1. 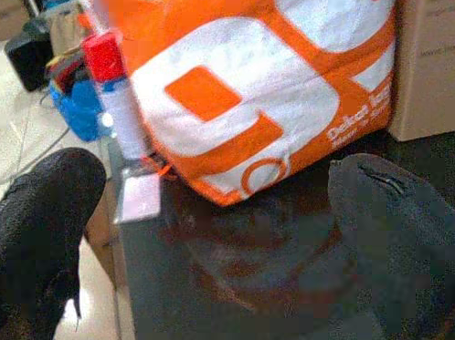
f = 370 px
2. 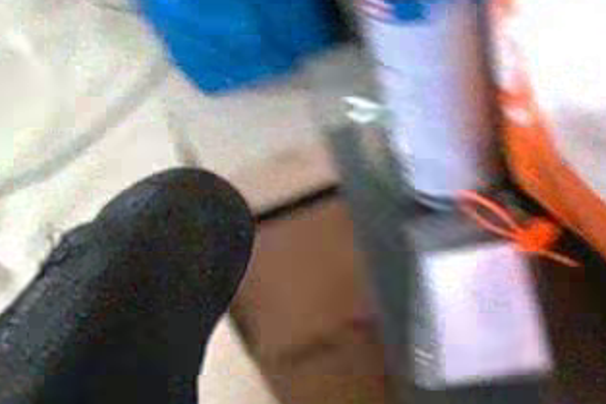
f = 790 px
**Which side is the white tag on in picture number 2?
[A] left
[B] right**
B

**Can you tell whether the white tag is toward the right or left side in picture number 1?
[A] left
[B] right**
A

